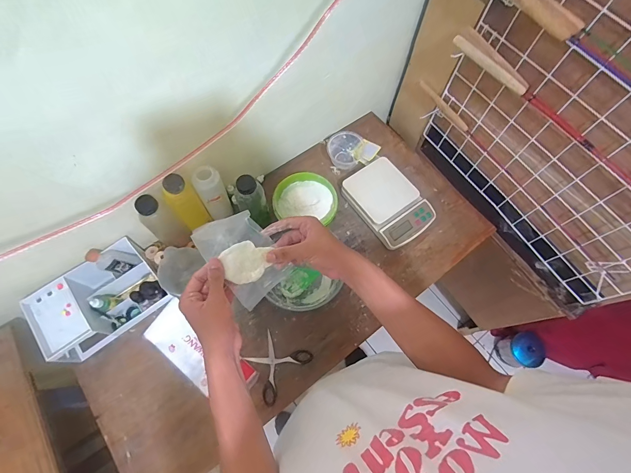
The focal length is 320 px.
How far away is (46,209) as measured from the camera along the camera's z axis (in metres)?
0.549

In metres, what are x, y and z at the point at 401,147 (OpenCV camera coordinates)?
(0.246, -0.253, 0.914)

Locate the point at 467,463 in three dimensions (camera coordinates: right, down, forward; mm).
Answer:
(111, 165, 234)

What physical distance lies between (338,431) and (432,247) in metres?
0.574

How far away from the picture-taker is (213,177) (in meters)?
0.684

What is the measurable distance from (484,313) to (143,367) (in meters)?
1.102

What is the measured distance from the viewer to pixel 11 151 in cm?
45.5

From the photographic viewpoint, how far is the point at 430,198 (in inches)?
34.46

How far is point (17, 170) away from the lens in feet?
1.574

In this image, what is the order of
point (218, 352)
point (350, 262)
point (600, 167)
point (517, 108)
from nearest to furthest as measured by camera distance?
point (218, 352) < point (350, 262) < point (600, 167) < point (517, 108)

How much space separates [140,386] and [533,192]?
970 mm

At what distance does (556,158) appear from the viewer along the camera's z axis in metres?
0.669

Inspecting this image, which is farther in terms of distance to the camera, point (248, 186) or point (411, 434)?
point (248, 186)

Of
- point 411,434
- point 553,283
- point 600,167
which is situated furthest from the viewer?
point 553,283

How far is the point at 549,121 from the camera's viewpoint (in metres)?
0.638

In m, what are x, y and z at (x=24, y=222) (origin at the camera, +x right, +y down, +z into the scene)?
(-0.486, -0.023, 0.536)

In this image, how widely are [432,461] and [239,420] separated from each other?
238 mm

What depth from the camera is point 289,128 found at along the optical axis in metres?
0.821

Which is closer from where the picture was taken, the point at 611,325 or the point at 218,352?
the point at 218,352

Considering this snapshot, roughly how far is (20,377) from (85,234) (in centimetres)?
29.1

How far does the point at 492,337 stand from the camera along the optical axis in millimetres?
1417

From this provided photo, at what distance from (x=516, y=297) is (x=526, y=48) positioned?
2.318 feet

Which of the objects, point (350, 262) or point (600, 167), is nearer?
point (350, 262)
